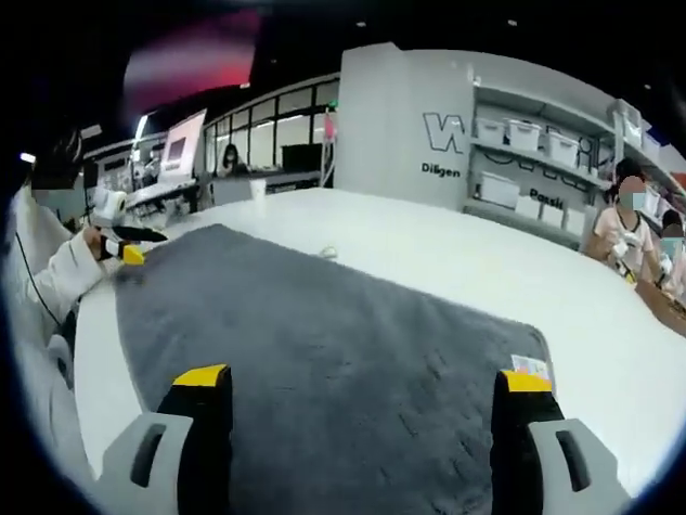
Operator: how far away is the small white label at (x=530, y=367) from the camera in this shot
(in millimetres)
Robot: 159 mm
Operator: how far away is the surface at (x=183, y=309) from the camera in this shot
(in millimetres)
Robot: 238 mm
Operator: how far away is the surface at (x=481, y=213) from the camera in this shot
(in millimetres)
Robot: 2096 mm
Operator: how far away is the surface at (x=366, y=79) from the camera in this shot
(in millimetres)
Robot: 2271 mm
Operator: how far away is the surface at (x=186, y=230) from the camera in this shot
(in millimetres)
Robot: 542 mm
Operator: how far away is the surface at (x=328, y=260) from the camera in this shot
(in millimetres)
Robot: 383 mm
